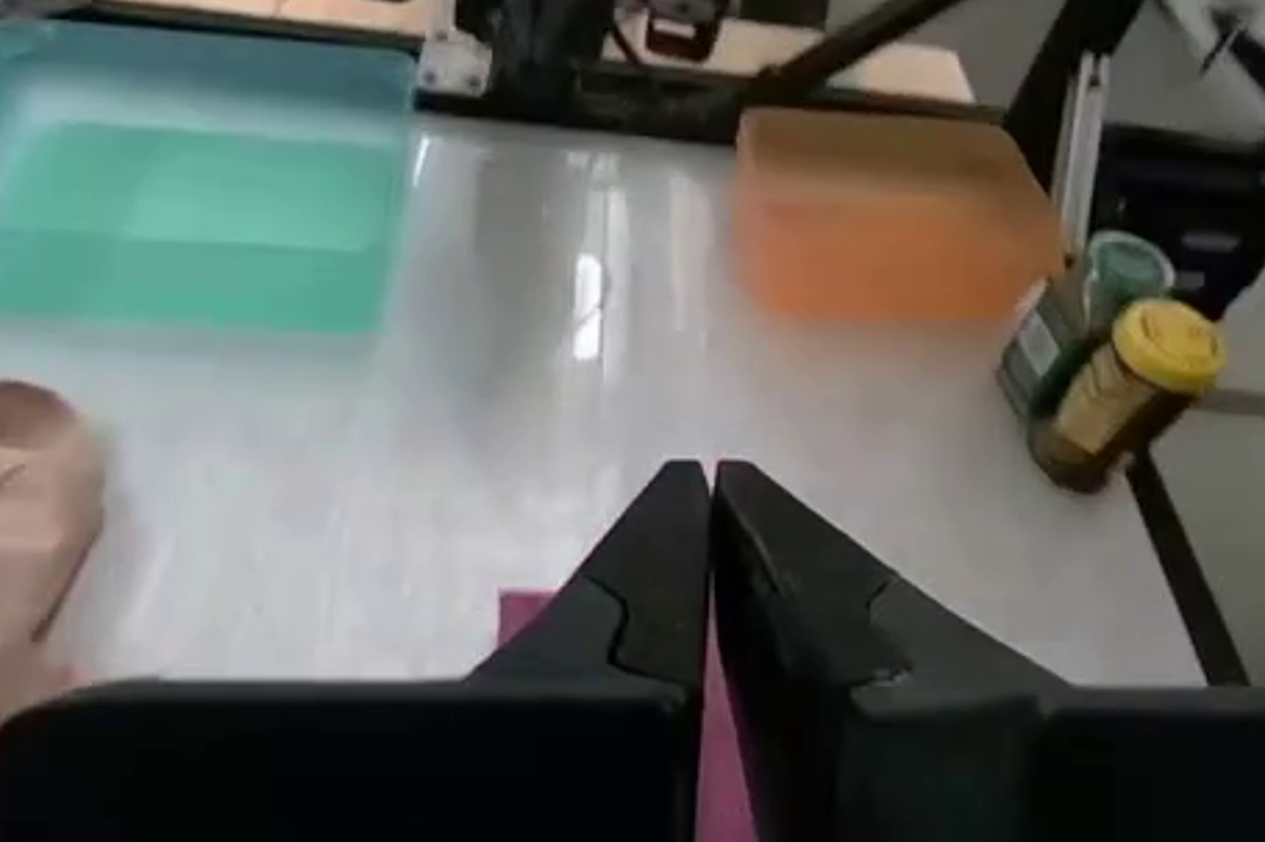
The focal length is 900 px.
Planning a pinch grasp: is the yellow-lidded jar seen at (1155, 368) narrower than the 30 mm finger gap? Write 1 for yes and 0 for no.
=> 0
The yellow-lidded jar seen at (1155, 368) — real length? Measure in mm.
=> 112 mm
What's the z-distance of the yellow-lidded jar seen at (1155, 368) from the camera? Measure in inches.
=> 16.4 in
